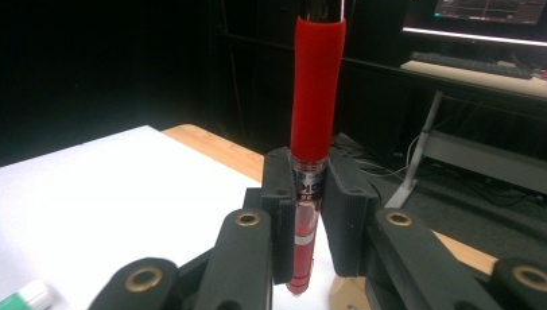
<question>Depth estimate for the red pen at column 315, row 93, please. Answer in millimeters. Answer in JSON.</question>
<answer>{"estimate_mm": 81}</answer>
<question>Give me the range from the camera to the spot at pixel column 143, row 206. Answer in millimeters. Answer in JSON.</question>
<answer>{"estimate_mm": 373}</answer>
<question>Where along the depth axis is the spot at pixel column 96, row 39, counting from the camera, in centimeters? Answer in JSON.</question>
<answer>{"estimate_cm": 102}</answer>
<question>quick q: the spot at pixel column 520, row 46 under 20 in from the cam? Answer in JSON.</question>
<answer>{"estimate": false}</answer>
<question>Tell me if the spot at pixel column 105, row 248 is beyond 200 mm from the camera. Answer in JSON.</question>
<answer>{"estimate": true}</answer>
